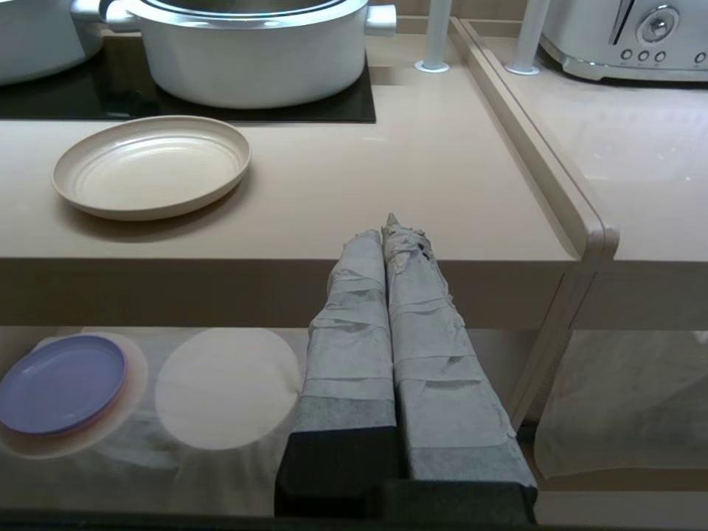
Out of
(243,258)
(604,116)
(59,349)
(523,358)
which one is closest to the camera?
(243,258)

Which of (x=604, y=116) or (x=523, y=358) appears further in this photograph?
(x=604, y=116)

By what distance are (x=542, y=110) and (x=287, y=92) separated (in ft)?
1.143

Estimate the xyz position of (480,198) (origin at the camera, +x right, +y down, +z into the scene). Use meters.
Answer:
(0.128, -0.068, 0.485)

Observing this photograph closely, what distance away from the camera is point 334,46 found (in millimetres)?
597

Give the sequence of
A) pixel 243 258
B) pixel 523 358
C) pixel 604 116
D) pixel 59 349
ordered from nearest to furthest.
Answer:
pixel 243 258 < pixel 523 358 < pixel 604 116 < pixel 59 349

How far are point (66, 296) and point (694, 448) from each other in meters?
0.960

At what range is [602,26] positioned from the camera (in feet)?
2.276

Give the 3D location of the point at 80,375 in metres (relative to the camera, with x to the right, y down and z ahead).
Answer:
(-0.460, 0.184, 0.783)

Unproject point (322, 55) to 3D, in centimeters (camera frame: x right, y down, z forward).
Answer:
(-4.0, -26.3, 59.4)

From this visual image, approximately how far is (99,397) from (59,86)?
1.568 feet

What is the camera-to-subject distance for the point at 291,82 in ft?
1.955

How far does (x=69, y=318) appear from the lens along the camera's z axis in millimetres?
454

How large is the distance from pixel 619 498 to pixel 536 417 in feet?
0.748

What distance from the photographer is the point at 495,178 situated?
512 mm

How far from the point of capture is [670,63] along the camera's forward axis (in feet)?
2.318

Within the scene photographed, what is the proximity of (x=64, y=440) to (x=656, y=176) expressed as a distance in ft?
2.859

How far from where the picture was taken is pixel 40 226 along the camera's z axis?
43.1 cm

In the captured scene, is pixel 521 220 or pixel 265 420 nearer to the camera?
pixel 521 220

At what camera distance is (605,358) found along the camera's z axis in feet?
2.195

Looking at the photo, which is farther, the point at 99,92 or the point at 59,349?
the point at 59,349

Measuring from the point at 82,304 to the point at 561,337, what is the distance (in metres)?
0.478

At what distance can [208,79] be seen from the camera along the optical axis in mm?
581
